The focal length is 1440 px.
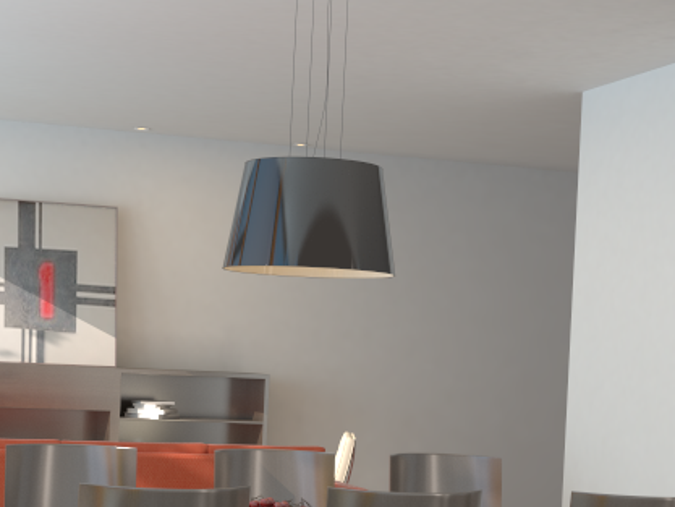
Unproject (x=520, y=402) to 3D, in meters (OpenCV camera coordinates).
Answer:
(1.68, 1.38, 13.30)

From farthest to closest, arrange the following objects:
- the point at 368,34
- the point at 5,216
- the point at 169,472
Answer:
the point at 5,216 → the point at 368,34 → the point at 169,472

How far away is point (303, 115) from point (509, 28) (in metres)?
3.29

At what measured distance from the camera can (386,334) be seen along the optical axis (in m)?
12.9

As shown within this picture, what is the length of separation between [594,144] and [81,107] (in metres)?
3.96

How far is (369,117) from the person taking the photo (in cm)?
1098

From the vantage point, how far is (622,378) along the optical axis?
8.93 meters

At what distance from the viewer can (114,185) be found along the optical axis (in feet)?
39.6

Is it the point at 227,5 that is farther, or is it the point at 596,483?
the point at 596,483

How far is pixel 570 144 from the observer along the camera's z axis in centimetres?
1196

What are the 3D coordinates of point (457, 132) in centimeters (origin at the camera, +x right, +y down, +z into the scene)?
(94, -95, 1152)

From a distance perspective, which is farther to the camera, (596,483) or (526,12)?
(596,483)

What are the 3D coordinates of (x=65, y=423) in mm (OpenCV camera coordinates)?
(-2145, 1336, 11155)

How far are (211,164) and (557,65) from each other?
4.27 m

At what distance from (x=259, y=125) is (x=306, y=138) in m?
0.69

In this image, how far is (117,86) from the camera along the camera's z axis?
10098mm

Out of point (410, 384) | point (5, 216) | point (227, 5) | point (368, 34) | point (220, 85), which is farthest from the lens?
point (410, 384)

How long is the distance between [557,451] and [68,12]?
7.24 metres

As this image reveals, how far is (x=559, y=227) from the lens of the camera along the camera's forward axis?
13524mm

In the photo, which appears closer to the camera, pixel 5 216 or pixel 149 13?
pixel 149 13

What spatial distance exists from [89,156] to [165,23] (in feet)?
13.4

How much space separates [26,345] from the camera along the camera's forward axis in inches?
449

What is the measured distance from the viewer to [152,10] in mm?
7822
